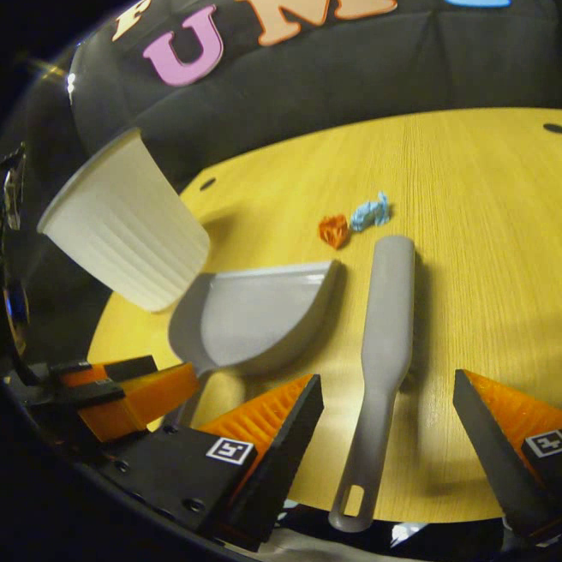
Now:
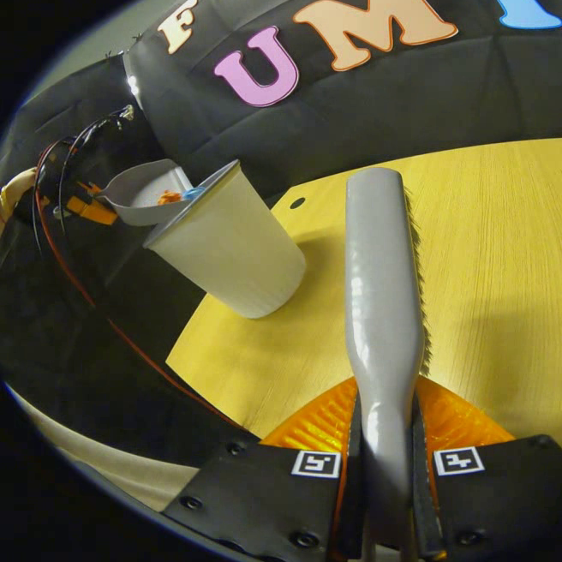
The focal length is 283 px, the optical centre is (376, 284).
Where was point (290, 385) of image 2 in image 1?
hidden
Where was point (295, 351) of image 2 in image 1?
hidden
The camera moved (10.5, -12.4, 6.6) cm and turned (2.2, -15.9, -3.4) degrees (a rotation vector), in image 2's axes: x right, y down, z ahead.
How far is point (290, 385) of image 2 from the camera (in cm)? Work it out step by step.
Match in image 1: hidden, so can't triangulate
Depth ≈ 33.9 cm
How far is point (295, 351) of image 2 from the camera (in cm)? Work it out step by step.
Match in image 1: hidden, so can't triangulate
Depth ≈ 37.8 cm
